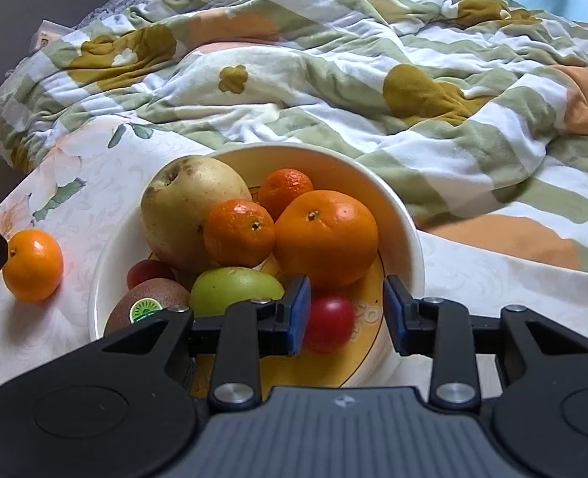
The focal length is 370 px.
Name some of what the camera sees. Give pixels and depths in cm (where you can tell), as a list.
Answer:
- large yellowish apple (186,207): 20.1 cm
- kiwi (148,303)
- green apple (237,291)
- single loose orange (33,265): 23.3 cm
- rumpled quilt (439,50): 68.5 cm
- pale floral sheet (515,288): 20.6 cm

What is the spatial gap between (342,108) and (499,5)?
1.931 ft

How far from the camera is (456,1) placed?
2.472 ft

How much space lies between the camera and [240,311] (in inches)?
3.78

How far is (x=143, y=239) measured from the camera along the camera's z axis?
9.71 inches

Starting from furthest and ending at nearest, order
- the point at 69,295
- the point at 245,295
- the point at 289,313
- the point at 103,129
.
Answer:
the point at 103,129
the point at 69,295
the point at 245,295
the point at 289,313

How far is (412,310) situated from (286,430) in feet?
0.201

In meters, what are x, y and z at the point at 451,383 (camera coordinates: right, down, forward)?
(0.027, 0.027, 0.061)

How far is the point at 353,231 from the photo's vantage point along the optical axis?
0.188m

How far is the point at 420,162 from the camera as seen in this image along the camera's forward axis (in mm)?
426

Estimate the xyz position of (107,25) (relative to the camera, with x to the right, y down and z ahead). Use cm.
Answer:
(-57.3, -59.5, 87.9)

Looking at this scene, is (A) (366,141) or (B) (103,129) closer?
(B) (103,129)

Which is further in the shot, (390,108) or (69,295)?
(390,108)

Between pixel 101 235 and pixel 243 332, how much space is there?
0.250 meters

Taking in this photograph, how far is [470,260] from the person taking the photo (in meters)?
0.228

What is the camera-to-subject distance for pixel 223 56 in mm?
700

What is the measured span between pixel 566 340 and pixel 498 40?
83.7 cm

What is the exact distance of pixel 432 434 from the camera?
49mm
